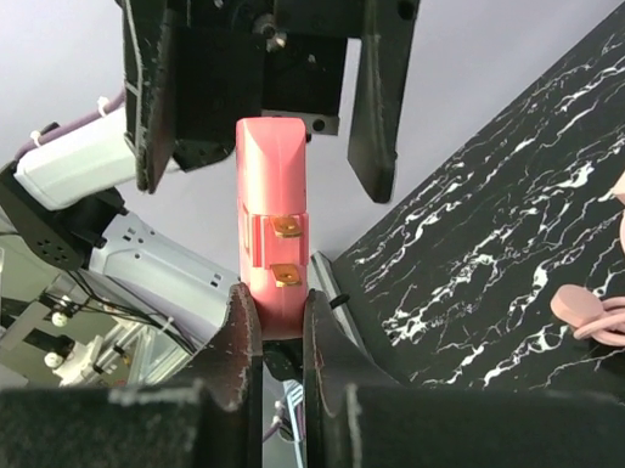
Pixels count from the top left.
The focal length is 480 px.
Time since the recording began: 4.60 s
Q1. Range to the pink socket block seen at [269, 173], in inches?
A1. 4.8

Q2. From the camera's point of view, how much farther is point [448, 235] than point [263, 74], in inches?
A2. 17.3

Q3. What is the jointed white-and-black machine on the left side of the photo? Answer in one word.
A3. Robot

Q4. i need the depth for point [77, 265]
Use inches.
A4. 19.0

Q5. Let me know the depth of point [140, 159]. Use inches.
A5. 5.8

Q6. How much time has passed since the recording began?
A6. 4.60 s

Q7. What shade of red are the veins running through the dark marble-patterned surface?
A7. They're white, not red.

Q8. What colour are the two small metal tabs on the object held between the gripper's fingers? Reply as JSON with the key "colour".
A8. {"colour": "gold"}

